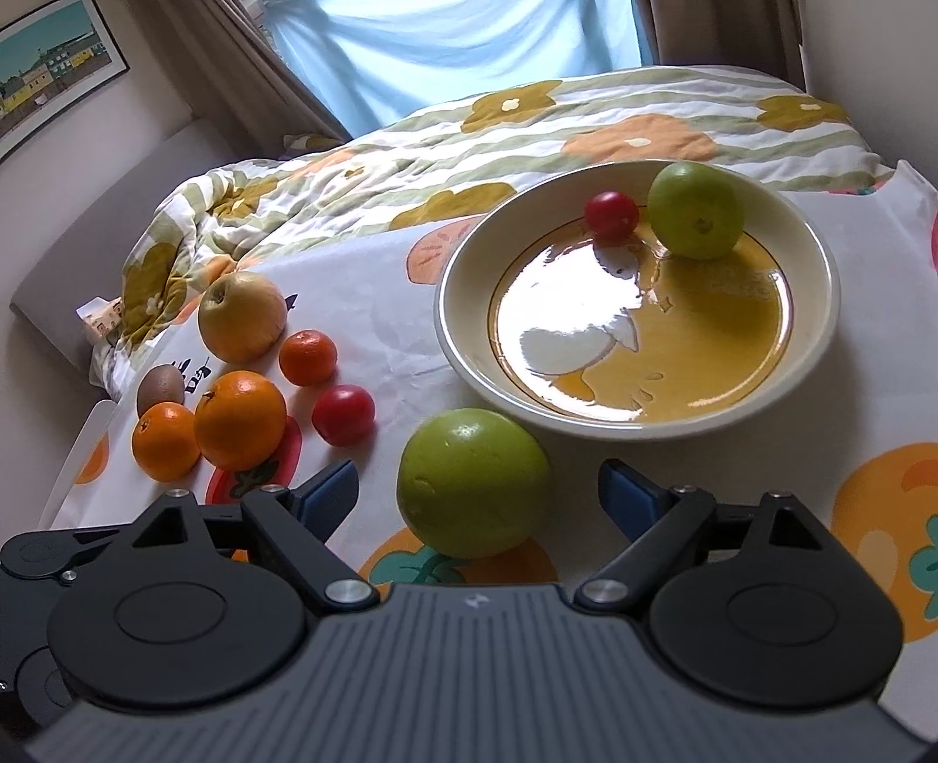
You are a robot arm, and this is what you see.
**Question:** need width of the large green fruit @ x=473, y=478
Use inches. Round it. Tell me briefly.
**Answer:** 2 inches wide.

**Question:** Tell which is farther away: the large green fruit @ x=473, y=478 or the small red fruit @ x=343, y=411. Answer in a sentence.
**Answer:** The more distant is the small red fruit.

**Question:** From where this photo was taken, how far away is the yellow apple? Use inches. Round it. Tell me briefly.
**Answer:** Roughly 11 inches from the viewpoint.

